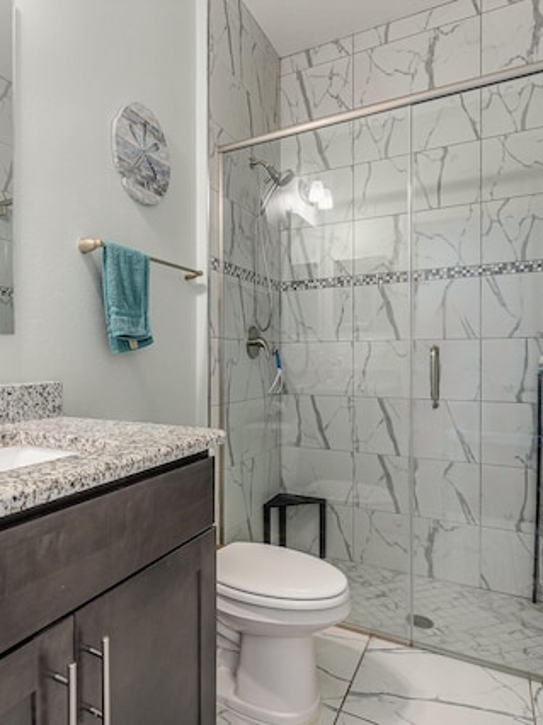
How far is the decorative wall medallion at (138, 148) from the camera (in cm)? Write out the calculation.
Edge pixels: (137, 103), (147, 206)
Actual size ≈ 37.1 cm
Apparent size = √((147 - 137)² + (206 - 103)²) = 103 px
Focal length ≈ 490 px
Distance = focal length × actual size / apparent size = 490 × 37.1 / 103 = 176.5 cm
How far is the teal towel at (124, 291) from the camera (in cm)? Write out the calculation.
Edge pixels: (122, 245), (126, 352)
Actual size ≈ 34.2 cm
Apparent size = √((126 - 122)² + (352 - 245)²) = 107 px
Distance = focal length × actual size / apparent size = 490 × 34.2 / 107 = 156.6 cm
